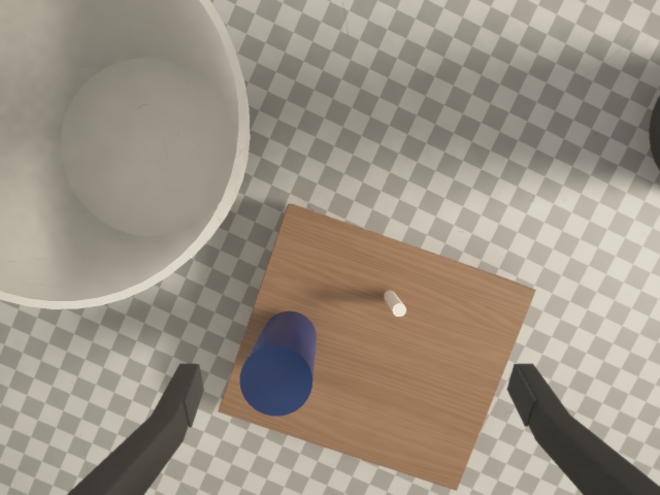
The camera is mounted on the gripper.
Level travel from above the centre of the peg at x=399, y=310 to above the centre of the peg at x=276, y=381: 6.0 centimeters
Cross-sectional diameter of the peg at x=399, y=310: 0.7 centimeters
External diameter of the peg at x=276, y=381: 3.0 centimeters
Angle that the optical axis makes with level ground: 85 degrees
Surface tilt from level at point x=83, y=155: 0 degrees
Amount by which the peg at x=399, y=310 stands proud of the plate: 3.3 centimeters
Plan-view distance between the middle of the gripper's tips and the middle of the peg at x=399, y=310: 2.5 centimeters
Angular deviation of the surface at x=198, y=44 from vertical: 14 degrees
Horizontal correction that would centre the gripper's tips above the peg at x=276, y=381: 3.6 centimeters
